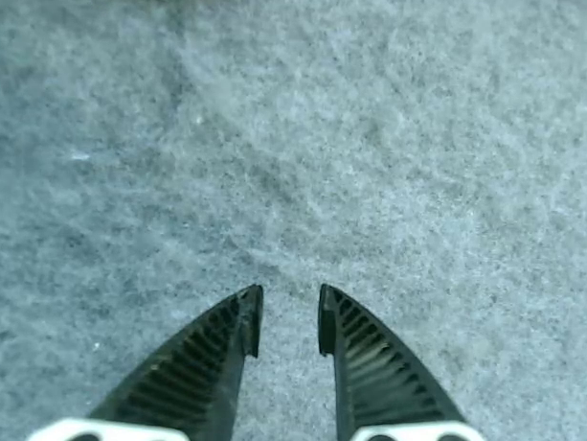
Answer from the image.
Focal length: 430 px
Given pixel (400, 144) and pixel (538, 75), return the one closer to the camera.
pixel (400, 144)
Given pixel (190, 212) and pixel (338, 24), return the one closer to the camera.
pixel (190, 212)
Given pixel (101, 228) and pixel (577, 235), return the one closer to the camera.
pixel (101, 228)
